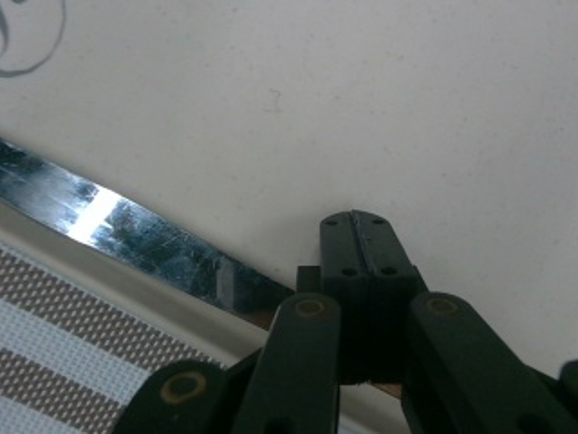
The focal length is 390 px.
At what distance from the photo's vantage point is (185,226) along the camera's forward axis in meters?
0.109

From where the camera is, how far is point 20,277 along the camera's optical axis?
0.358ft

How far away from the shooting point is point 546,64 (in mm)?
112

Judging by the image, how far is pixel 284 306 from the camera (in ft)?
0.232

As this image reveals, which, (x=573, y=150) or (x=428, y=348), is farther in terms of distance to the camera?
(x=573, y=150)

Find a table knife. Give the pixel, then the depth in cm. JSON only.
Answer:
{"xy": [100, 221], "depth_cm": 10.7}

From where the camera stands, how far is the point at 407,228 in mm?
113

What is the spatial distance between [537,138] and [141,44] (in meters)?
0.116

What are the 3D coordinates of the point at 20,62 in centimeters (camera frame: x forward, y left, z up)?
(10.4, 6.7, 3.9)

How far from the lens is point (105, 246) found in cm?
10.7

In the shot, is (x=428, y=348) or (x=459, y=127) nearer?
(x=428, y=348)

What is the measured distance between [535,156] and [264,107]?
8.3 centimetres

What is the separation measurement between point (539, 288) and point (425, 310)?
0.073 metres

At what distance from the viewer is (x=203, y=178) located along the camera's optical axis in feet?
0.355

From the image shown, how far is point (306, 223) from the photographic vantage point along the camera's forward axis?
0.363 feet

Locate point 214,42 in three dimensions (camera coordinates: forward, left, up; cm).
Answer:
(10.6, 2.0, 4.6)

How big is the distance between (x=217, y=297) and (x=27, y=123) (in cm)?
6.6
